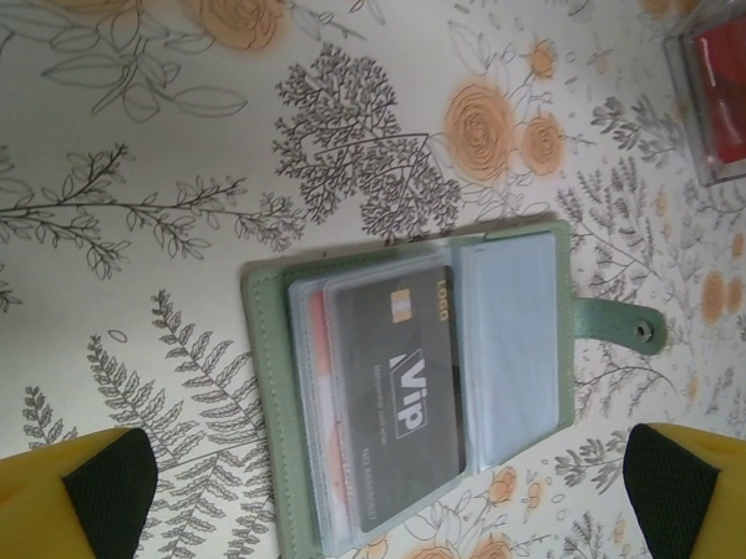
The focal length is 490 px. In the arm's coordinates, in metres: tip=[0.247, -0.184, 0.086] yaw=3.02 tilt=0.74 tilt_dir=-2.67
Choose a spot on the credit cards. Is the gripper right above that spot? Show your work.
Credit cards: pixel (394, 396)
Going straight down, the gripper lands at: (253, 374)
Offset right in the image ≈ 0.047 m
Offset up in the image ≈ -0.014 m
Image right, in the arm's axes = (cos(yaw), sin(yaw)) = (cos(3.02), sin(3.02)) = (-0.993, 0.121)
Image up, in the arm's axes = (-sin(yaw), cos(yaw)) = (-0.121, -0.993)
Move = offset right · image right + offset up · image up = 0.047 · (-0.993, 0.121) + (-0.014) · (-0.121, -0.993) = (-0.045, 0.020) m
Goal = tip + move = (0.247, -0.184) + (-0.045, 0.020) = (0.202, -0.164) m
Distance to move = √((-0.045)² + 0.020²) = 0.049 m
Lined up (within 0.02 m)? 0.049 ≥ 0.02, so no
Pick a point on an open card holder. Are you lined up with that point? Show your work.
Open card holder: pixel (512, 346)
Going straight down, the gripper lands at: (253, 374)
Offset right in the image ≈ 0.115 m
Offset up in the image ≈ -0.007 m (measured in the arm's xy plane; from this camera angle, the point appears above the landing spot)
Image right, in the arm's axes = (cos(yaw), sin(yaw)) = (cos(3.02), sin(3.02)) = (-0.993, 0.121)
Image up, in the arm's axes = (-sin(yaw), cos(yaw)) = (-0.121, -0.993)
Move = offset right · image right + offset up · image up = 0.115 · (-0.993, 0.121) + (-0.007) · (-0.121, -0.993) = (-0.113, 0.021) m
Goal = tip + move = (0.247, -0.184) + (-0.113, 0.021) = (0.134, -0.163) m
Distance to move = √((-0.113)² + 0.021²) = 0.115 m
Lined up (within 0.02 m)? 0.115 ≥ 0.02, so no
